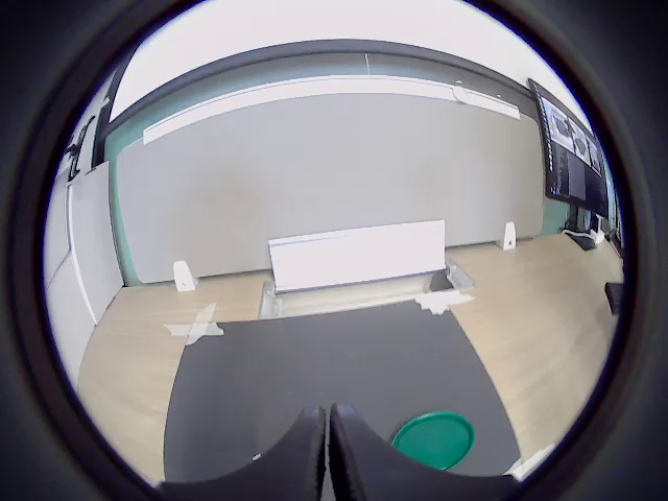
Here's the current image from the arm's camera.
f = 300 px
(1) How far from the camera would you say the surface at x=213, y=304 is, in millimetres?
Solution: 456 mm
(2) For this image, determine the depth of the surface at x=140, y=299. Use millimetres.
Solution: 478 mm
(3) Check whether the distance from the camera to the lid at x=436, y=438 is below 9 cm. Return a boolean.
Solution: False
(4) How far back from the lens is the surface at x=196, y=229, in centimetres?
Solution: 46.4 cm
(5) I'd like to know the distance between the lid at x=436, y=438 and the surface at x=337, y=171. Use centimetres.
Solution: 40.2 cm
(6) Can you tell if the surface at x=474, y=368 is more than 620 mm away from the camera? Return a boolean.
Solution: False
